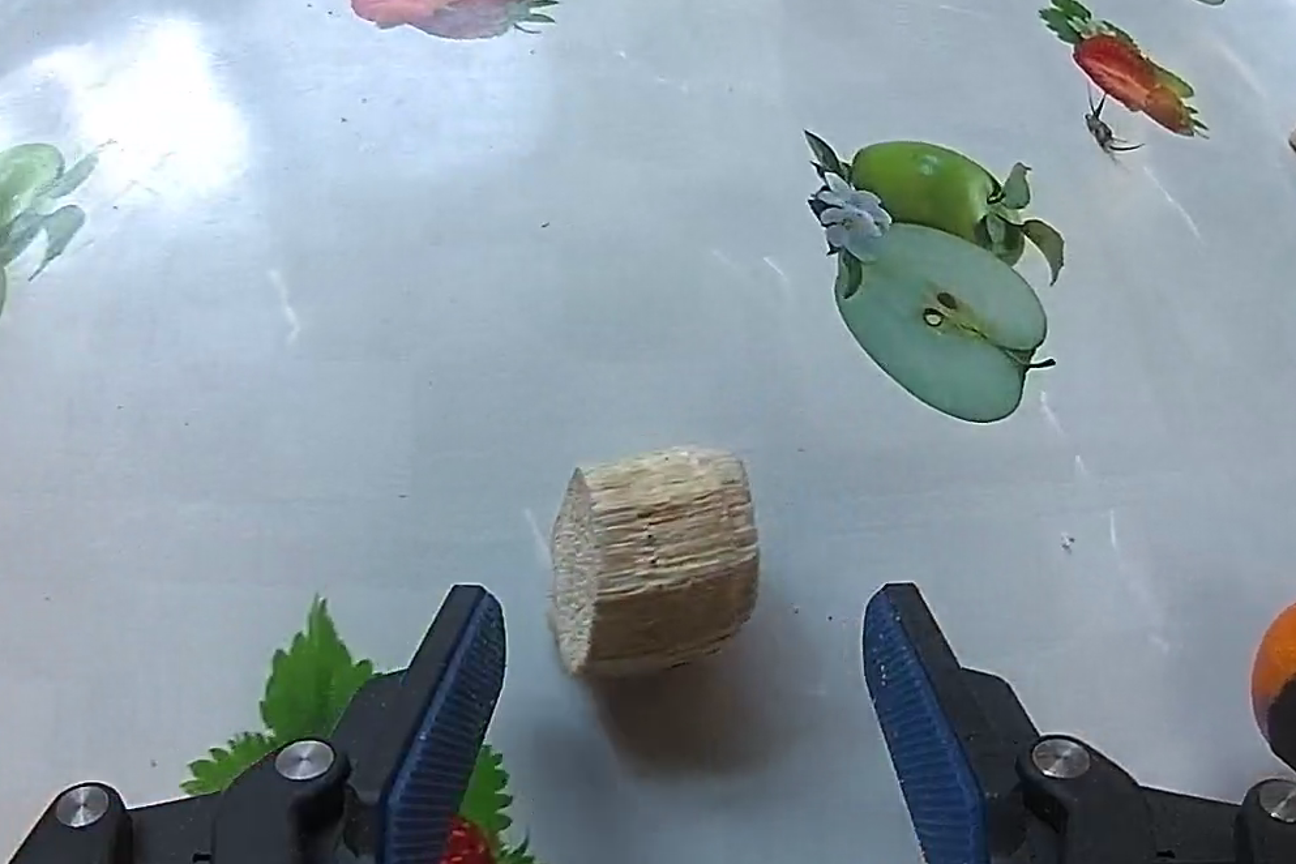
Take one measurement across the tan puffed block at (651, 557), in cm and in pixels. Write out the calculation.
Real span ≈ 3.5 cm
Edge pixels: (642, 454), (662, 668)
Apparent span = √((662 - 642)² + (668 - 454)²) = 215 px
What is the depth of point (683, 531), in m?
0.120
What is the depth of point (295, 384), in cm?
15.3
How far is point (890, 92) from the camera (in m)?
0.234
